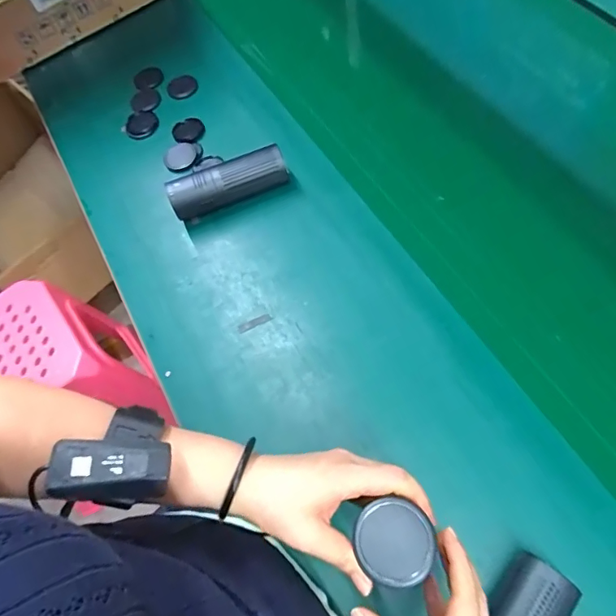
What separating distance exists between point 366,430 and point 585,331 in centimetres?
35.6

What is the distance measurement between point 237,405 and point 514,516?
31.2cm

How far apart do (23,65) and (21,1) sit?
0.364 ft

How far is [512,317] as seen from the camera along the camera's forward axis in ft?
2.244

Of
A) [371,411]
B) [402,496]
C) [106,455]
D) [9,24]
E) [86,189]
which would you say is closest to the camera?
[106,455]

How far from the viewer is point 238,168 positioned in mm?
654

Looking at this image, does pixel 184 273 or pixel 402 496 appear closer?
pixel 402 496

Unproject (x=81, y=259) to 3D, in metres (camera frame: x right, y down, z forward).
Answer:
(-0.614, -0.131, 1.307)

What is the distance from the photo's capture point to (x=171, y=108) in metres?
0.802

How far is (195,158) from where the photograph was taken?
73.5cm

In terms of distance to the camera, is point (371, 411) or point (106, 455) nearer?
point (106, 455)

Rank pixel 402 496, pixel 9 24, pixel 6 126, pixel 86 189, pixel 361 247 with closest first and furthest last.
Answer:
1. pixel 402 496
2. pixel 361 247
3. pixel 86 189
4. pixel 9 24
5. pixel 6 126

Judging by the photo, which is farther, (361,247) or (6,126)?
(6,126)

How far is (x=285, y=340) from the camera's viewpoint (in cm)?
58.7

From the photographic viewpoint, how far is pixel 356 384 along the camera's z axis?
0.554m

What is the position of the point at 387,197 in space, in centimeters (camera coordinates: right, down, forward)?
(11.1, -15.5, 67.6)

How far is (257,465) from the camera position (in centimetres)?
35.2

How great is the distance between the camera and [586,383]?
0.655 meters

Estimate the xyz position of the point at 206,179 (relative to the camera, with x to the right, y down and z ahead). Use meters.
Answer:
(-0.137, -0.174, 0.650)

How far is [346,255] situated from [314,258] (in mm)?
41

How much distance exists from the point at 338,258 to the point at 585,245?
337 mm

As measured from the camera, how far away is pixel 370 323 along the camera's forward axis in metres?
0.588

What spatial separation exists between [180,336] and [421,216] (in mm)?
368
